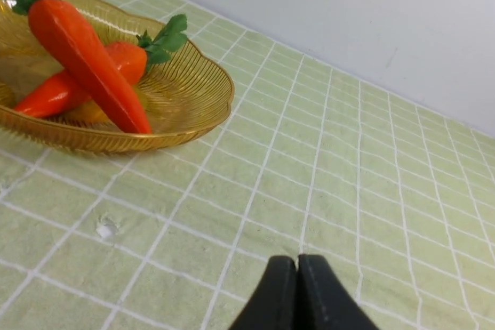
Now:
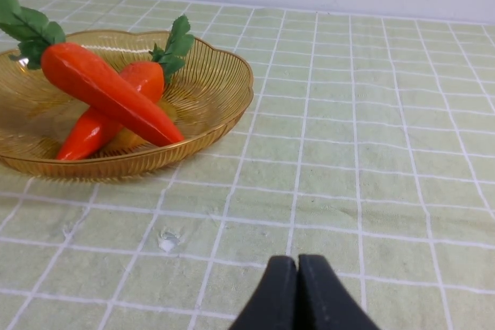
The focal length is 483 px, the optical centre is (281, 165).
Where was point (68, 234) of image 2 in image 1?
[4, 189]
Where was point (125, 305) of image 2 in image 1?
[45, 279]
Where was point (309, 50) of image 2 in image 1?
[288, 87]
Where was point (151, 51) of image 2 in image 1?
[138, 36]
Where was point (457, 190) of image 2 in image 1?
[391, 260]
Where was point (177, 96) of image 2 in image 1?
[152, 87]
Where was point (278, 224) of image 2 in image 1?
[220, 243]
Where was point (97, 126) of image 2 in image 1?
[66, 91]
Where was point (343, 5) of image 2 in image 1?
[329, 56]
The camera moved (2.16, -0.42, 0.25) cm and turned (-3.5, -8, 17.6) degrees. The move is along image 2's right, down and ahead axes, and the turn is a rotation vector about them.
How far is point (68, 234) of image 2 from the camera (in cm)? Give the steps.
In image 1: (4, 189)
Lens distortion: small
With the camera's turn undone = (4, 189) rotated by (3.5, 8, -17.6) degrees = (102, 226)
Parallax in x = 102 - 68 = 34 px
Pixels from centre = 102 - 281 = -179 px
Depth = (focal length · move right - pixels from centre · move ahead) / parallax = (483 · 2.16 - (-179) · 0.25) / 34 = (1043.28 - (-44.75)) / 34 = 1088.03 / 34 = 32.0 cm
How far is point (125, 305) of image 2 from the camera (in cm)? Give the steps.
In image 1: (45, 279)
Lens distortion: small
With the camera's turn undone = (45, 279) rotated by (3.5, 8, -17.6) degrees = (163, 295)
Parallax in x = 163 - 125 = 38 px
Pixels from centre = 163 - 281 = -118 px
Depth = (focal length · move right - pixels from centre · move ahead) / parallax = (483 · 2.16 - (-118) · 0.25) / 38 = (1043.28 - (-29.5)) / 38 = 1072.78 / 38 = 28.2 cm
